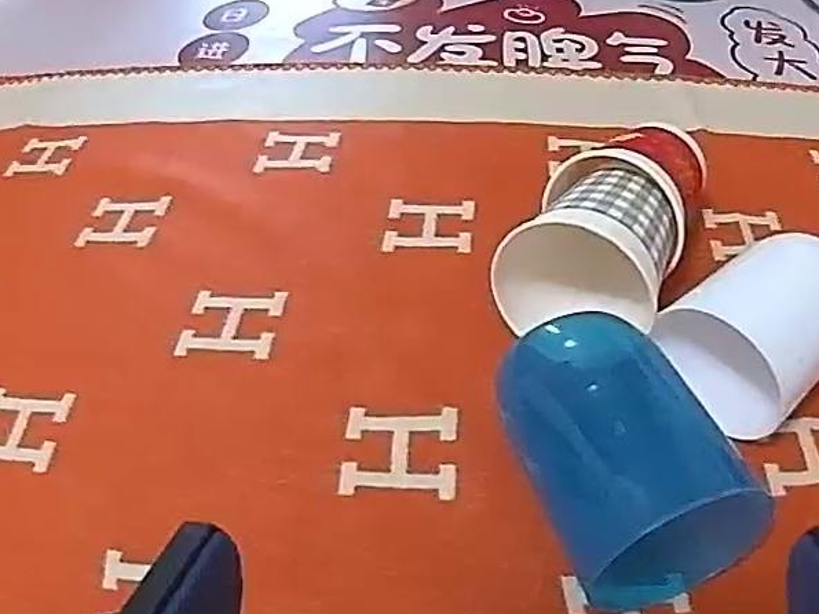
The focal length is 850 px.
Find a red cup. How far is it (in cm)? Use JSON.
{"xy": [673, 156], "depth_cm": 40.2}
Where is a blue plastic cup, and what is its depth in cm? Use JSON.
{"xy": [625, 459], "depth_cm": 26.5}
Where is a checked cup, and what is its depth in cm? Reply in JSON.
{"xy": [598, 252], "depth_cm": 34.6}
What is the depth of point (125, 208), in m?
0.439
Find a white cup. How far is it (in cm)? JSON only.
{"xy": [763, 328], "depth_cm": 32.0}
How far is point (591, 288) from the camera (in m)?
0.360
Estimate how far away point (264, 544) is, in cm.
29.6
